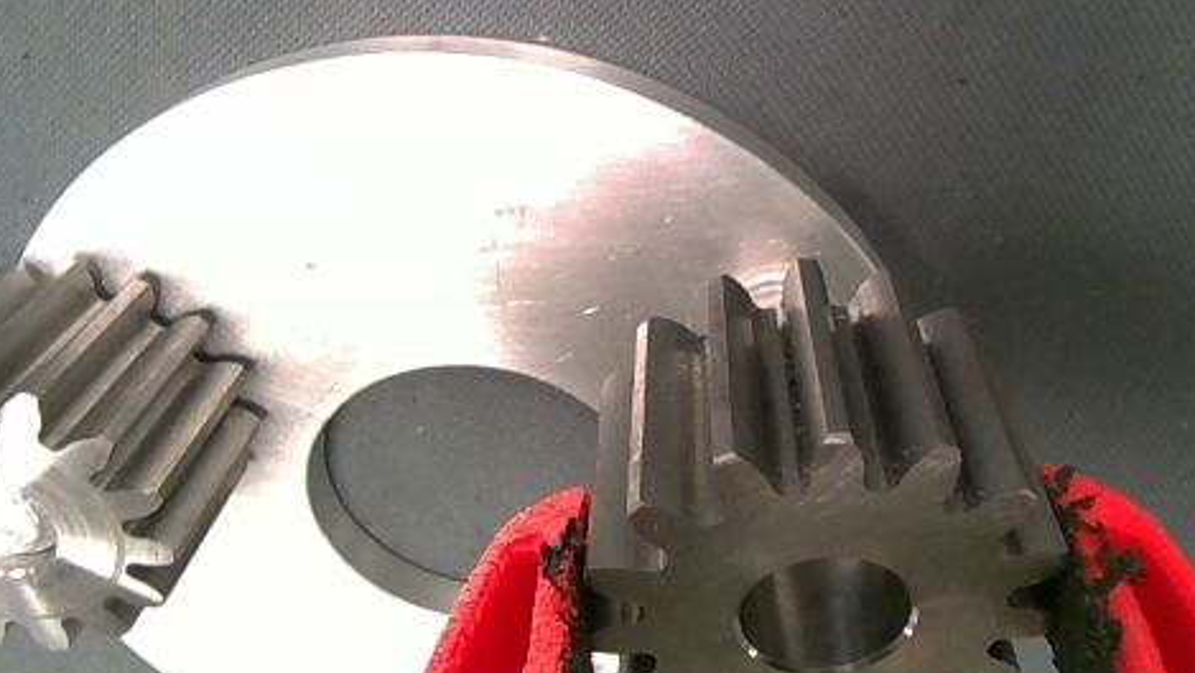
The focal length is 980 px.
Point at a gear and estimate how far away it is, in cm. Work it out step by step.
Position in the image: (824, 534)
Opposite edges: (598, 487), (1055, 526)
Size in the image = √((1055 - 598)² + (526 - 487)²) = 459 px
Real size ≈ 3.9 cm
Depth = focal length × real size / size in the image = 980 × 3.9 / 459 = 8.3 cm
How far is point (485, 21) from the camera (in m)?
0.118
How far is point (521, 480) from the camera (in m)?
0.152
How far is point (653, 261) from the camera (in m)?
0.128
